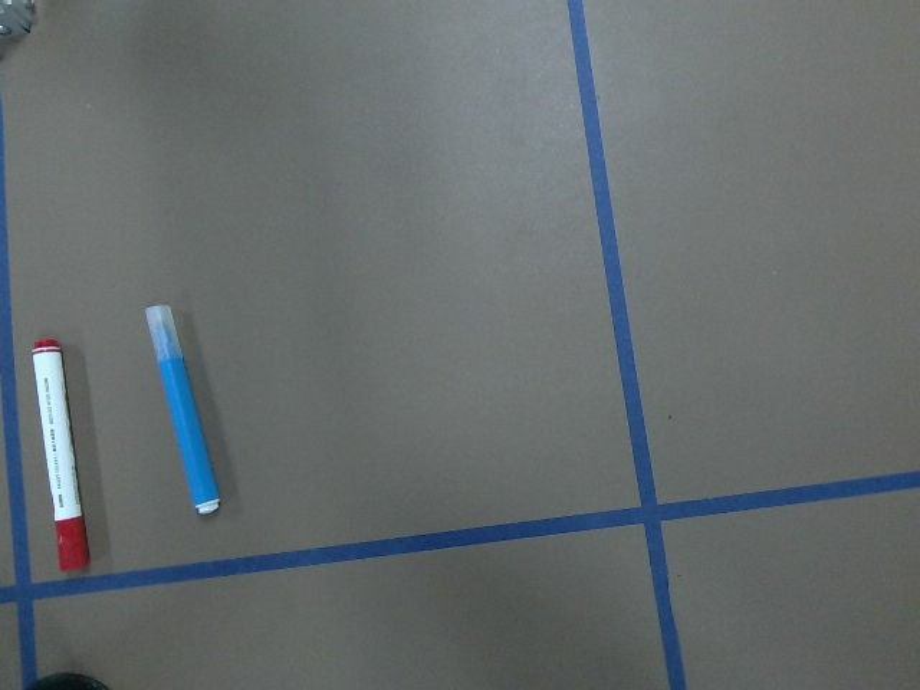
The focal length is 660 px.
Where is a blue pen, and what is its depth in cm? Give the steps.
Position in the image: (174, 374)
Edge pixels: (156, 305), (209, 512)
Span in pixels = sqrt((209 - 156)^2 + (512 - 305)^2) = 214 px
Real span: about 13.5 cm
Depth = focal length * real span / span in pixels = 660 * 13.5 / 214 = 41.6 cm
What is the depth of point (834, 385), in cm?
41.0
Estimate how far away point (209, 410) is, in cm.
42.0
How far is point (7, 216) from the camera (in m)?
0.438
